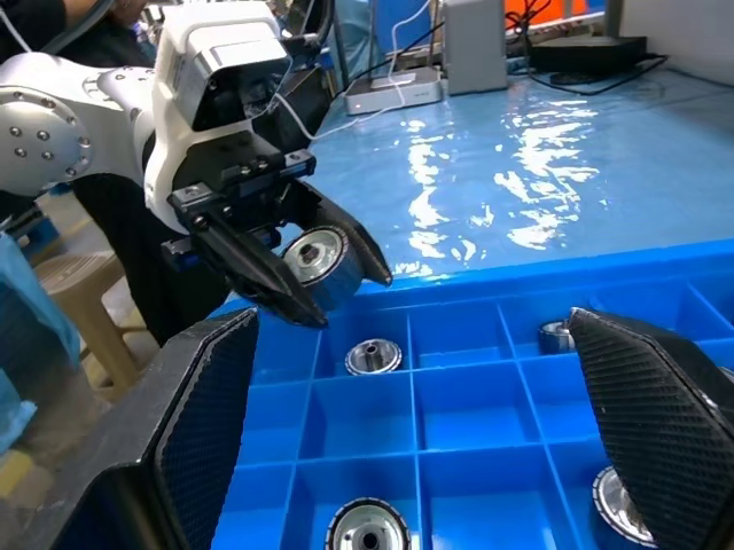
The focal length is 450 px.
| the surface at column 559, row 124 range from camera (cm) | 66.5 |
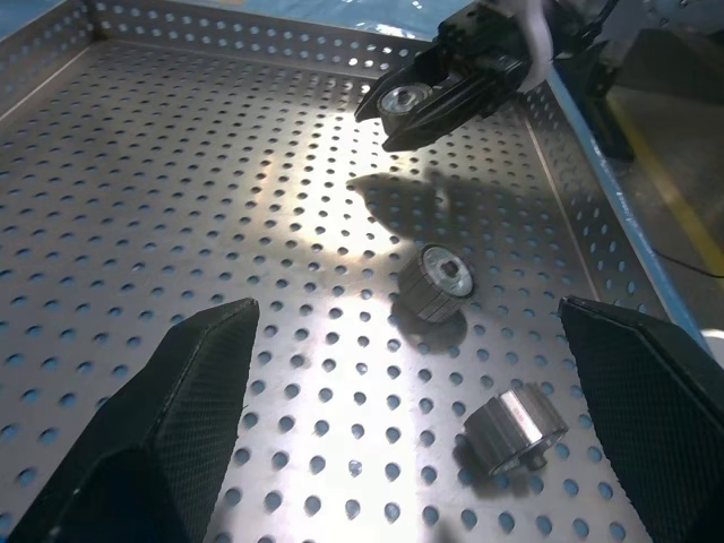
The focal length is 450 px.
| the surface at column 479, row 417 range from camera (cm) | 17.4 |
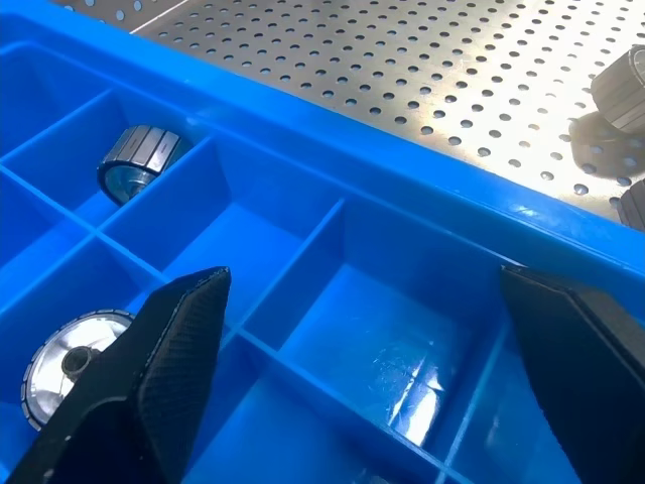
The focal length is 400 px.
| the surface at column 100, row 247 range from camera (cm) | 12.2 |
